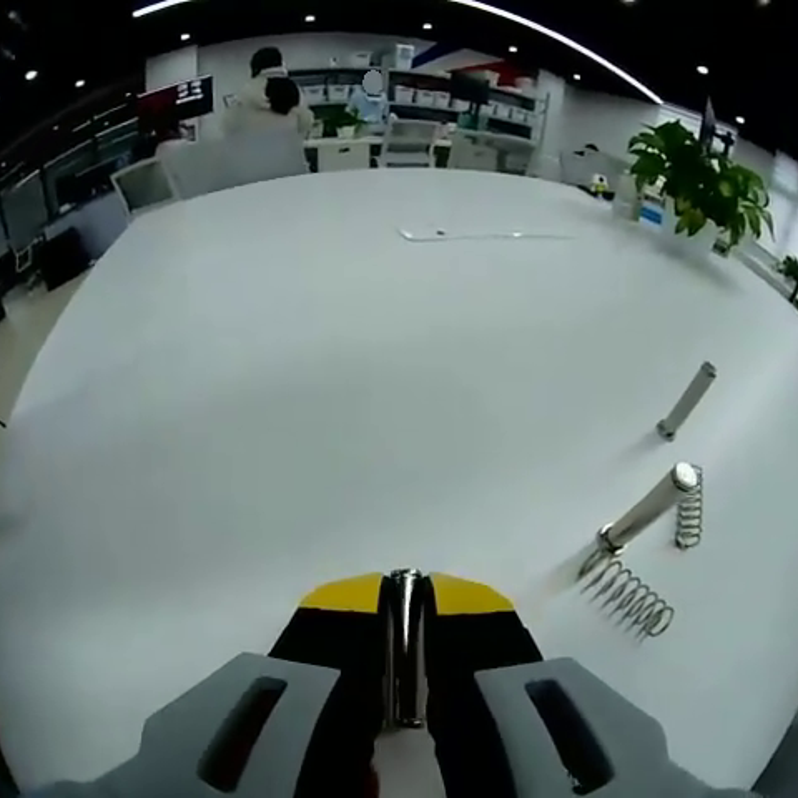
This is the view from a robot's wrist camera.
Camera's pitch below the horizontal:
45 degrees
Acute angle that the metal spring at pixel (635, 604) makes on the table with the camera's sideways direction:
46 degrees
